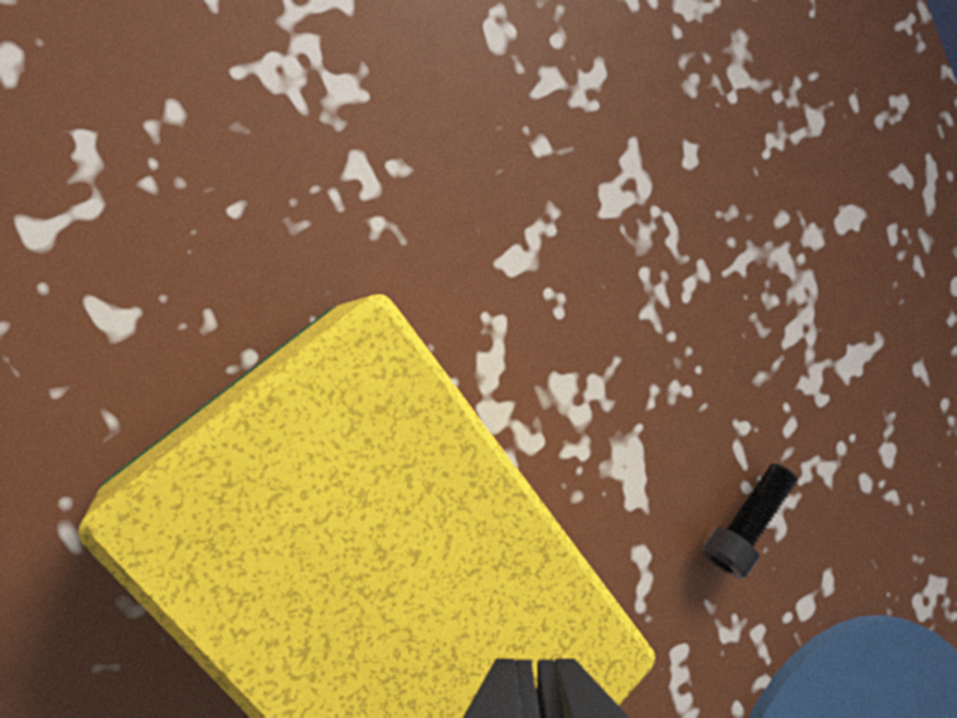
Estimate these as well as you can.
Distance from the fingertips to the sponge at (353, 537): 1.4 inches.
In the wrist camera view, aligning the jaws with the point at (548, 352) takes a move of 0.4 inches to the right and 1.2 inches up.
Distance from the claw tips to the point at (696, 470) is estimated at 3.8 inches.
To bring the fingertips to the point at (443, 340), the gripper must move 0.6 inches to the left, 1.4 inches up and 2.7 inches forward.
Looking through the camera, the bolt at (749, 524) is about 7.3 inches away.
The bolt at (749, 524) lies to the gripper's right.
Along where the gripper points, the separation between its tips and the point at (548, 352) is 3.0 inches.
